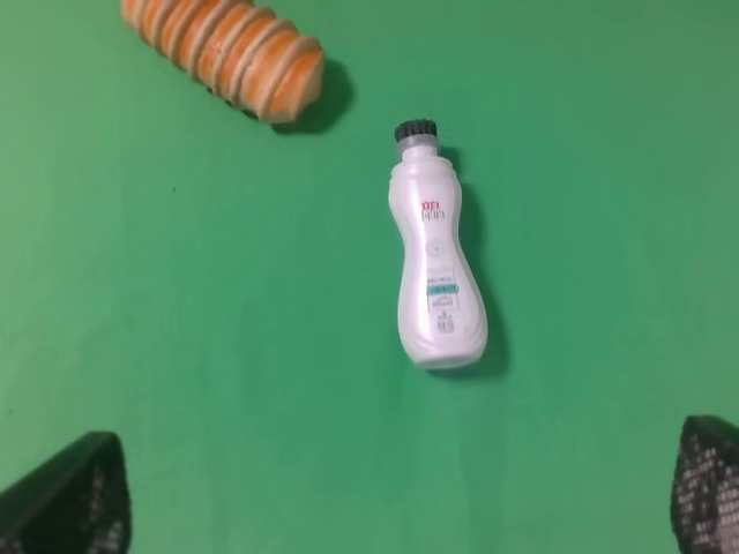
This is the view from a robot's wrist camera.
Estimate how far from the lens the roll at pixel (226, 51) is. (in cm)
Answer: 41.7 centimetres
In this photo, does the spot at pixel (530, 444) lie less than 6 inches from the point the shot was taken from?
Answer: nope
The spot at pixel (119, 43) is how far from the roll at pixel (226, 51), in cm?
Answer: 10.4 centimetres
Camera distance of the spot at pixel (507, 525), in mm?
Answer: 364 millimetres
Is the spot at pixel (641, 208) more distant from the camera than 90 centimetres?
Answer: nope
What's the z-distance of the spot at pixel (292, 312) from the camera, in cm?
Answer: 40.8 centimetres
